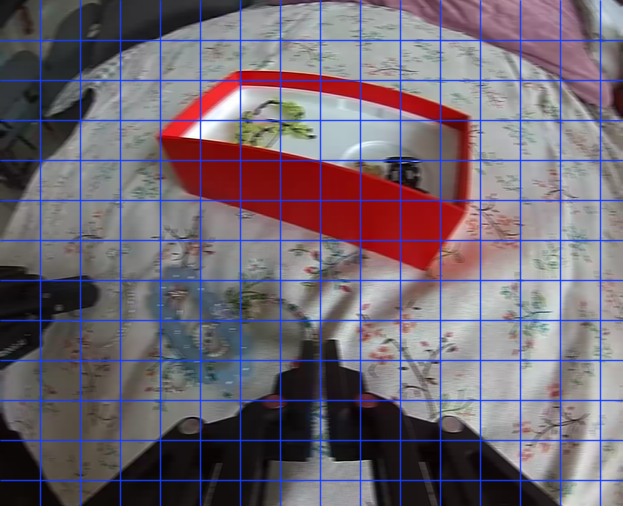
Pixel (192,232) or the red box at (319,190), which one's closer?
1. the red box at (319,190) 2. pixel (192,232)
1.
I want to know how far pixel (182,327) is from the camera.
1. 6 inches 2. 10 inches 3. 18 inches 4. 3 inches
1.
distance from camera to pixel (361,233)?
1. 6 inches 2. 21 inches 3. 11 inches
1.
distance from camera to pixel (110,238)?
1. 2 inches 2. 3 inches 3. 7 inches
3.
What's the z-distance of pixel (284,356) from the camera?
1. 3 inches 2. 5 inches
2.
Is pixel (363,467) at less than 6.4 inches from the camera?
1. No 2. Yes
2.
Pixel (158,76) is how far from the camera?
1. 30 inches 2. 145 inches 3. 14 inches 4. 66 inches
3.
